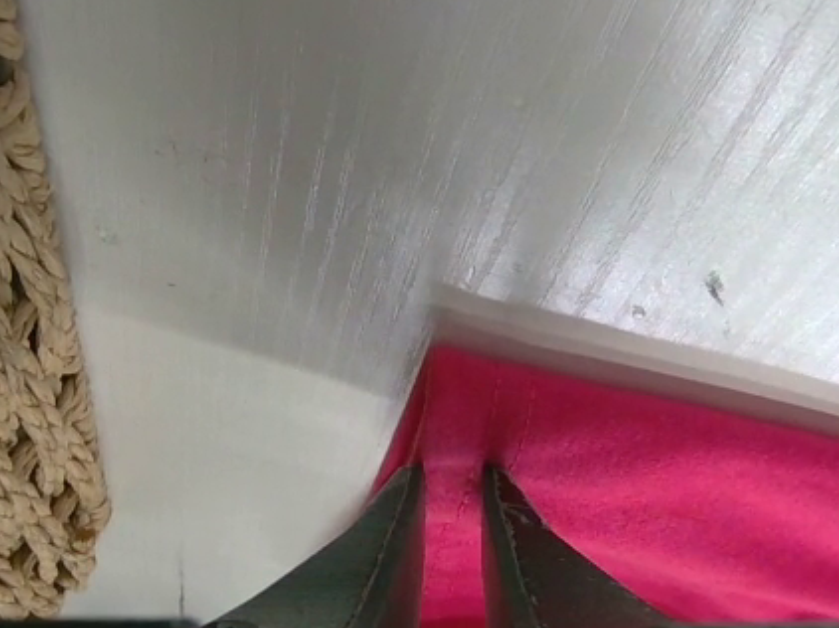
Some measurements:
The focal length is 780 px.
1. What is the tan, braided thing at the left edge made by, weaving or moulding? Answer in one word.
Weaving
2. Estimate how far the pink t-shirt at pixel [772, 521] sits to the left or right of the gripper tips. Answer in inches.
right: 3
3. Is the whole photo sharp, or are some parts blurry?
Some parts are blurry
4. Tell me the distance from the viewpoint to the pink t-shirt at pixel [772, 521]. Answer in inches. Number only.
6
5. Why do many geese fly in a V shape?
Flying in a V helps them save energy by using the lift from the bird ahead.
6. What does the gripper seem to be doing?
Handling a piece of cloth
